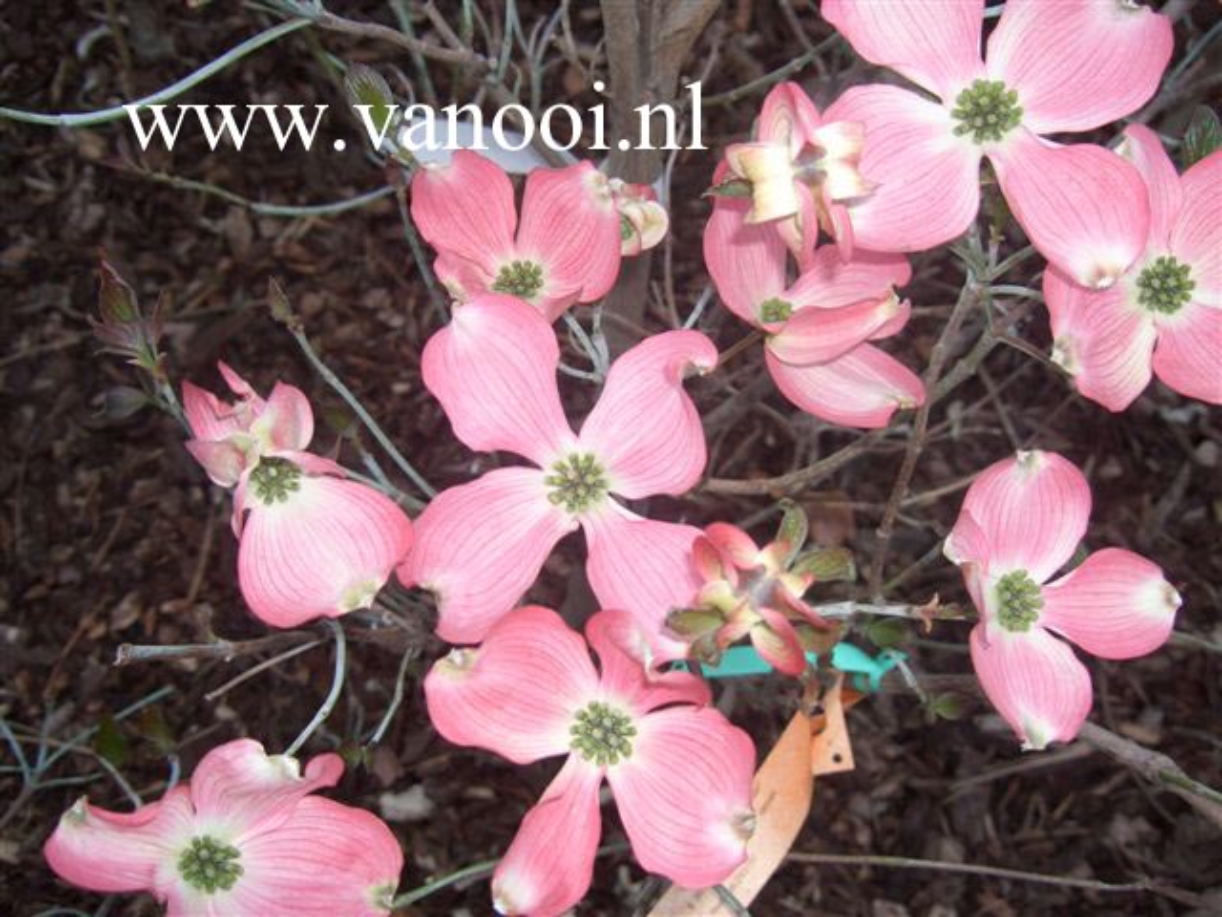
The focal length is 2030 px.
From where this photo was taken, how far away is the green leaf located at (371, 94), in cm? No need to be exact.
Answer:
54 cm
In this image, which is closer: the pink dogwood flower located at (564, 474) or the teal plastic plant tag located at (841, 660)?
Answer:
The pink dogwood flower
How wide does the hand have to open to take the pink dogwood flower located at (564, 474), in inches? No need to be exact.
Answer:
3 in
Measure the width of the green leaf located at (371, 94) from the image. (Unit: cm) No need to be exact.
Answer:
1 cm
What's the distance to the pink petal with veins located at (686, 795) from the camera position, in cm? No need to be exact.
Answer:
52 cm
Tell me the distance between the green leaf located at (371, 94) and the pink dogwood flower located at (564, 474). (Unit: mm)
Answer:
114 mm
